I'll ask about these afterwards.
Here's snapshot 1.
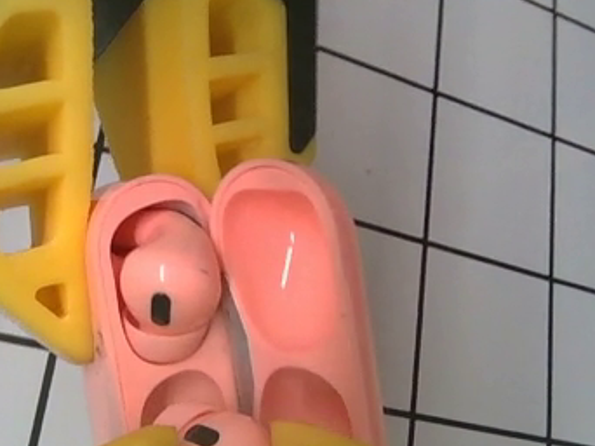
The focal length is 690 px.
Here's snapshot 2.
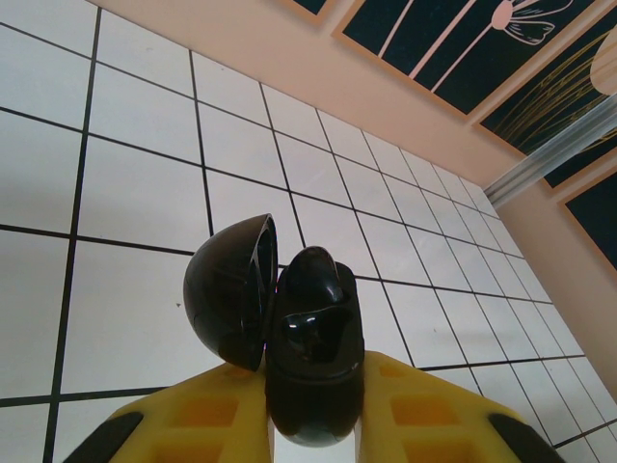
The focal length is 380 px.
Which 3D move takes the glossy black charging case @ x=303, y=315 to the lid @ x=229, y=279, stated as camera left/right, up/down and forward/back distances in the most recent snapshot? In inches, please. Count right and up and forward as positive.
[-0.6, 0.3, -0.2]

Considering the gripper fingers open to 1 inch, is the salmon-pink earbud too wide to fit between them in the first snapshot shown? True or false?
False.

